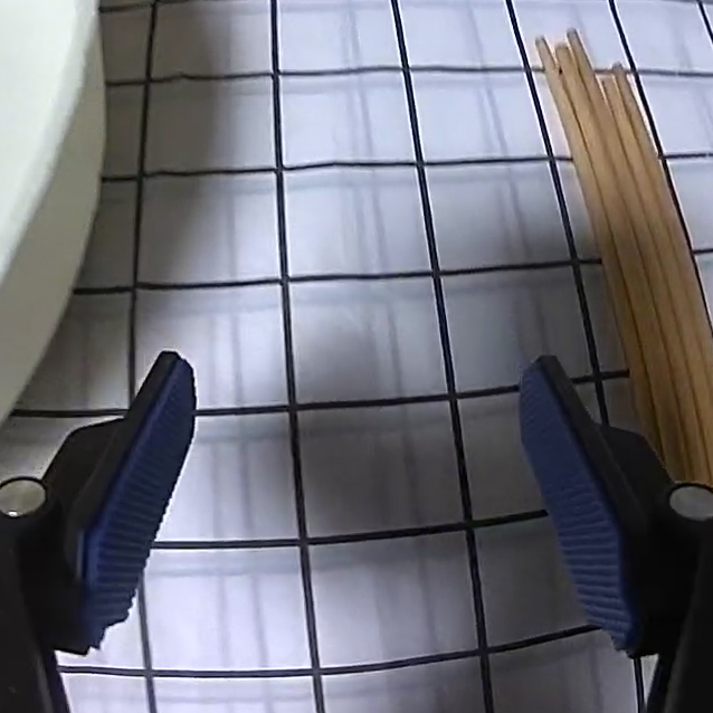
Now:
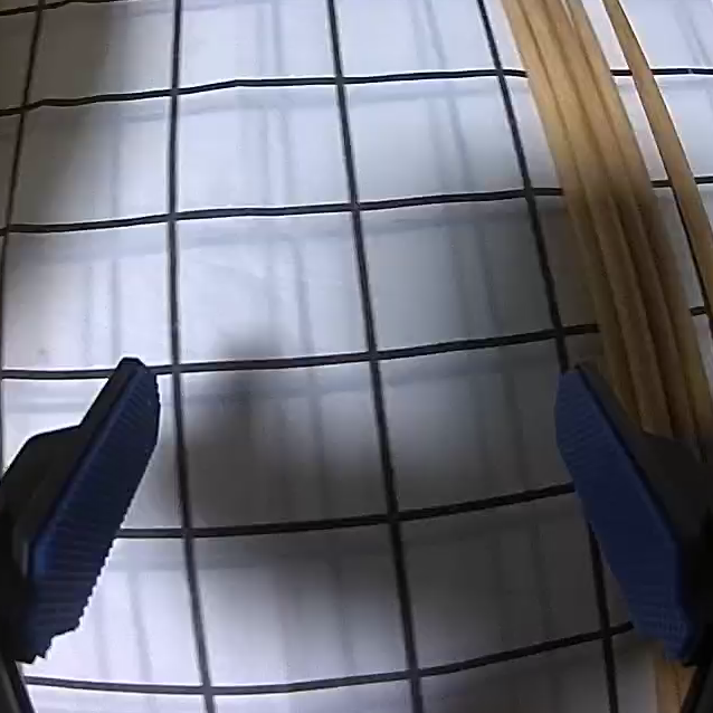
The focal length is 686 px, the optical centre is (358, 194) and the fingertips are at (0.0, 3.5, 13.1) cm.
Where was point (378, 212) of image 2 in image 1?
[455, 278]
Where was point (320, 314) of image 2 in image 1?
[409, 363]
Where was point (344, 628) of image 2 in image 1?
[429, 616]
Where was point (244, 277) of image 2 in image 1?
[348, 333]
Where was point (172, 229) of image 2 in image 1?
[285, 291]
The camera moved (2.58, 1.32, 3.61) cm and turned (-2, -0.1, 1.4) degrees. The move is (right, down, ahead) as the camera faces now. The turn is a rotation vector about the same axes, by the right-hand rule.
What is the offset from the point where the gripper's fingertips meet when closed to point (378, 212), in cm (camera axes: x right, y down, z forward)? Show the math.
Same point in image 1: (455, 278)
Lens distortion: small
With the camera's turn undone = (455, 278) rotated by (2, 0.1, -1.4) degrees = (458, 251)
Disparity in x = 458 - 378 = 80 px
Pixels from centre = 458 - 358 = 100 px
Depth = (focal length * move right - pixels from centre * move ahead) / disparity = (686 * 2.58 - 100 * 3.61) / 80 = (1769.88 - 361) / 80 = 1408.88 / 80 = 17.6 cm
Right of the camera = (x - centre x) * depth / focal length = (378 - 358) * 17.6 / 686 = 0.5 cm
Down from the camera = (y - centre y) * depth / focal length = (212 - 194) * 17.6 / 686 = 0.5 cm
Offset = (right, down, depth) - fingertips = (0.5, 0.5, 17.6) - (0.0, 3.5, 13.1) = (0.5, -3.0, 4.5) cm
Between the fingers? no
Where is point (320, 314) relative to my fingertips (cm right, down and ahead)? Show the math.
Same point in image 1: (409, 363)
Lens distortion: small
With the camera's turn undone = (409, 363) rotated by (2, 0.1, -1.4) degrees = (414, 337)
Disparity in x = 414 - 320 = 94 px
Pixels from centre = 414 - 358 = 56 px
Depth = (focal length * move right - pixels from centre * move ahead) / disparity = (686 * 2.58 - 56 * 3.61) / 94 = (1769.88 - 202.16) / 94 = 1567.72 / 94 = 16.7 cm
Right of the camera = (x - centre x) * depth / focal length = (320 - 358) * 16.7 / 686 = -0.9 cm
Down from the camera = (y - centre y) * depth / focal length = (314 - 194) * 16.7 / 686 = 2.9 cm
Offset = (right, down, depth) - fingertips = (-0.9, 2.9, 16.7) - (0.0, 3.5, 13.1) = (-0.9, -0.6, 3.6) cm
Between the fingers? no
